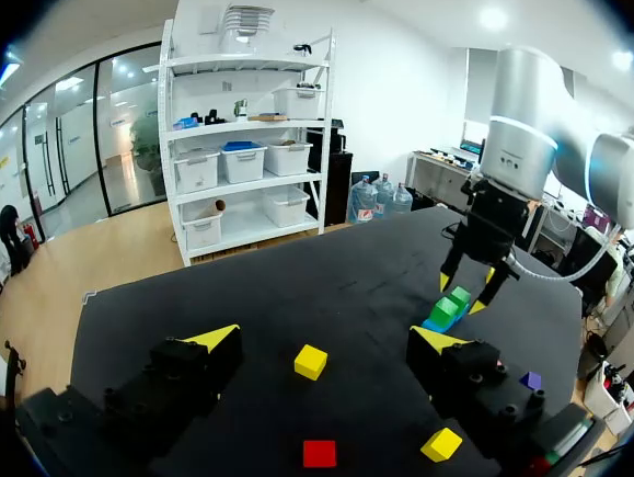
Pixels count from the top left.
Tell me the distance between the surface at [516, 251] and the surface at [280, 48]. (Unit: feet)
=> 6.4ft.
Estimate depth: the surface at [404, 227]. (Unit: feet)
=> 2.1ft.
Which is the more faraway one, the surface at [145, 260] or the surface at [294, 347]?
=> The surface at [145, 260].
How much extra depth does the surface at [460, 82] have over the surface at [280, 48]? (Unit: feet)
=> 3.0ft.
